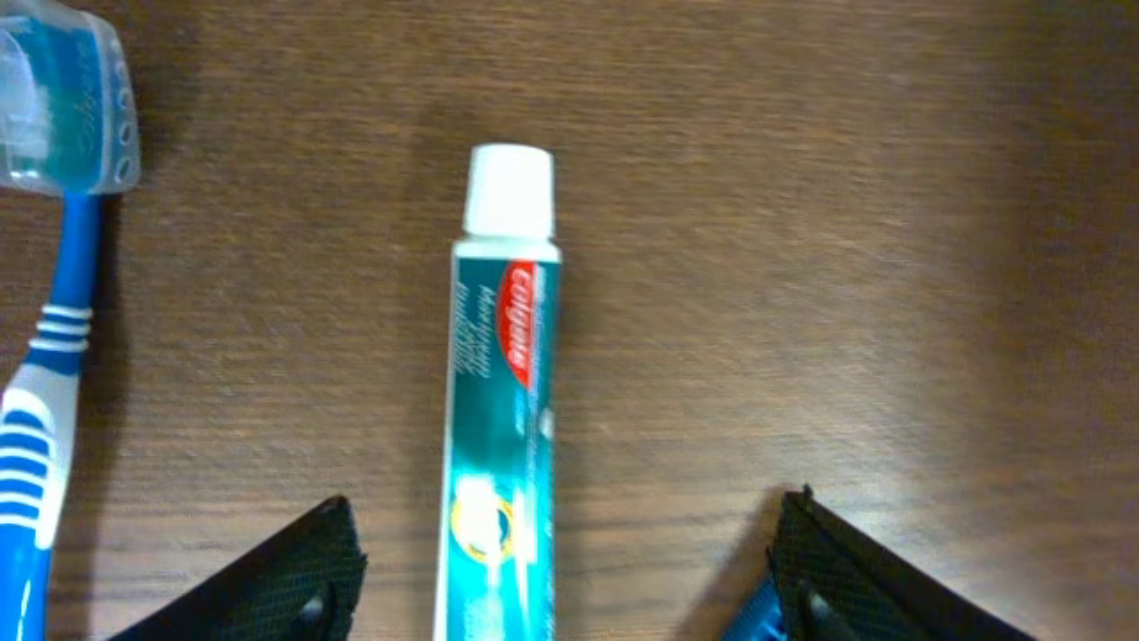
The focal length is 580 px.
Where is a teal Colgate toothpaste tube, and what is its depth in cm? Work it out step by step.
Location: (495, 519)
Edge pixels: (449, 392), (550, 393)
Size in the image = sqrt((550 - 449)**2 + (393 - 392)**2) = 101 px
True size ~ 2.1 cm
Distance = focal length * true size / size in the image = 580 * 2.1 / 101 = 12.1 cm
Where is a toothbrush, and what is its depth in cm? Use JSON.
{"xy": [68, 127], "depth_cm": 11.0}
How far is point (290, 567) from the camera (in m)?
0.07
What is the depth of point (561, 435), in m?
0.14
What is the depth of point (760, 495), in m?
0.14
